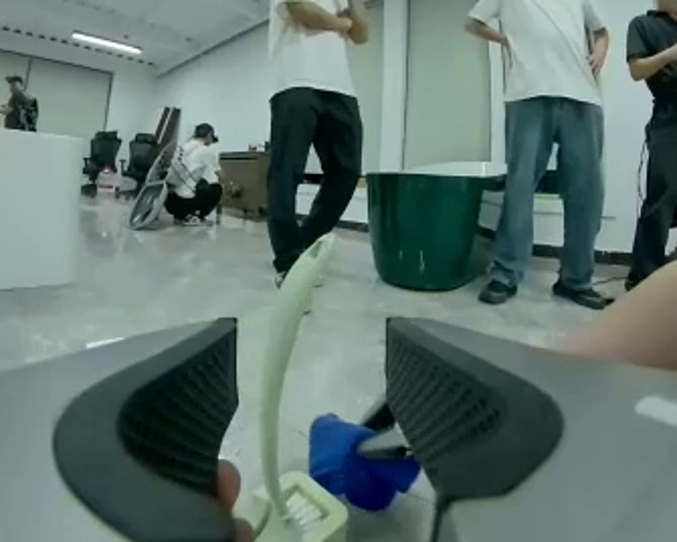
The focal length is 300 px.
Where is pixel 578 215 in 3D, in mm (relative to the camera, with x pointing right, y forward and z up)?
(1009, 1099, 169)

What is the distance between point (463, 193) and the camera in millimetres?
1152

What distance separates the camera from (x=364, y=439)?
377 mm

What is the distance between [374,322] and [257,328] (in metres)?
0.377

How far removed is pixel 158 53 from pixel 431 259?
564.8 centimetres

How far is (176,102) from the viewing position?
442.2cm

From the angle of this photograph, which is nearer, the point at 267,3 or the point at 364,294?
the point at 364,294

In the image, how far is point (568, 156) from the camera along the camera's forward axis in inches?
40.31

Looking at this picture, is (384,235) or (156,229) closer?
(384,235)

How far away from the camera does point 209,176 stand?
2512 mm

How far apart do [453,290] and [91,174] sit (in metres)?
5.423

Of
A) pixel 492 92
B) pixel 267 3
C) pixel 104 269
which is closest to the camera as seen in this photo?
pixel 104 269

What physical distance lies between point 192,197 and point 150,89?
3937 millimetres

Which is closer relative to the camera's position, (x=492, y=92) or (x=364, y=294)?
(x=364, y=294)

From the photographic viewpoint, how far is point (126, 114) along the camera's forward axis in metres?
4.211

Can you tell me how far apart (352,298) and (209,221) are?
202.6cm

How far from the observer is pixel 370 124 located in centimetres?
281.6

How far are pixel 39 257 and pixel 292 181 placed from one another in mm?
1011

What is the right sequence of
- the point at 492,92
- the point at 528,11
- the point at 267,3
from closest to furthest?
1. the point at 528,11
2. the point at 492,92
3. the point at 267,3

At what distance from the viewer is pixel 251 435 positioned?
540 millimetres

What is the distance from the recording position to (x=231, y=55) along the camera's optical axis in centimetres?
351.6

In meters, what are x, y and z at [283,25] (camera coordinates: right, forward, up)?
(-0.213, 0.937, 0.972)

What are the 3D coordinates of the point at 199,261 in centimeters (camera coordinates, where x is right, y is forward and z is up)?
(-71.5, 149.7, 2.2)
